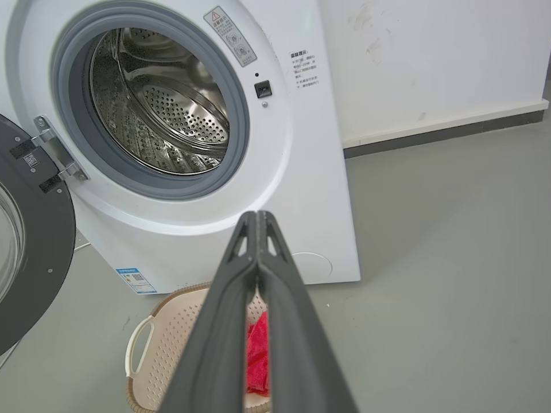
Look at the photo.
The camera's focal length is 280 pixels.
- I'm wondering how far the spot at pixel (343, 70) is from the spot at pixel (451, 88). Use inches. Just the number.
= 13.7
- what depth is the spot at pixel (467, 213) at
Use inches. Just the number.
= 30.2
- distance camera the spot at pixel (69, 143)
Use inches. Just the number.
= 19.8
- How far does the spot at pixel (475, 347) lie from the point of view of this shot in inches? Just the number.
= 20.8
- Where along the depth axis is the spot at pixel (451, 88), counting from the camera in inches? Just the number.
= 36.6
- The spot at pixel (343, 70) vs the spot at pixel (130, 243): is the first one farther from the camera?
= Yes
